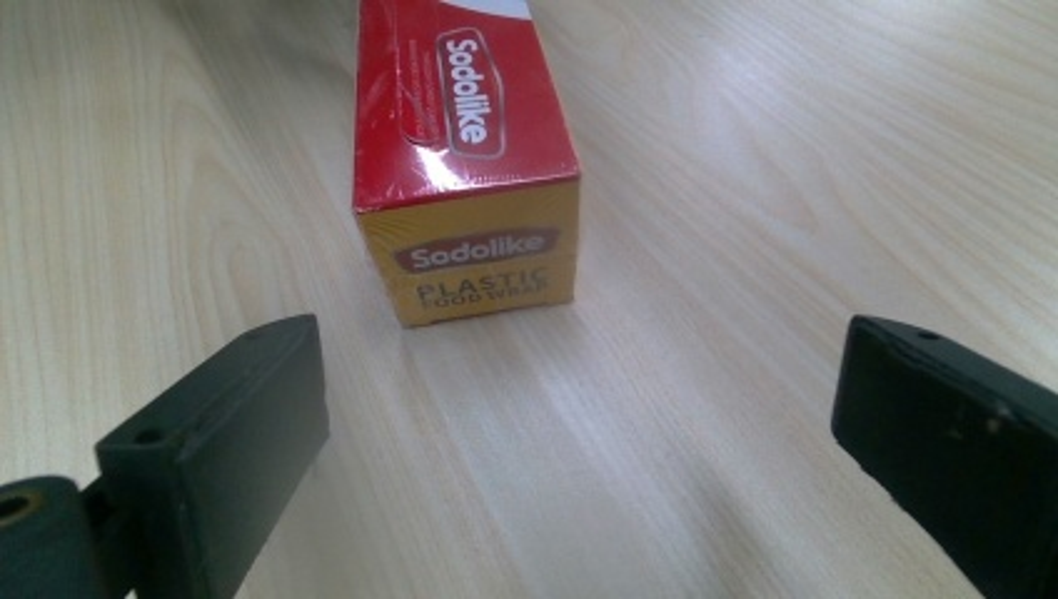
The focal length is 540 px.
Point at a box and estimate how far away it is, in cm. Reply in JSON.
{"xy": [465, 160], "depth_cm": 12.2}
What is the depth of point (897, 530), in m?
0.123
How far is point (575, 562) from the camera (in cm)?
12.2
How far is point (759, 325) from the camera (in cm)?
15.4
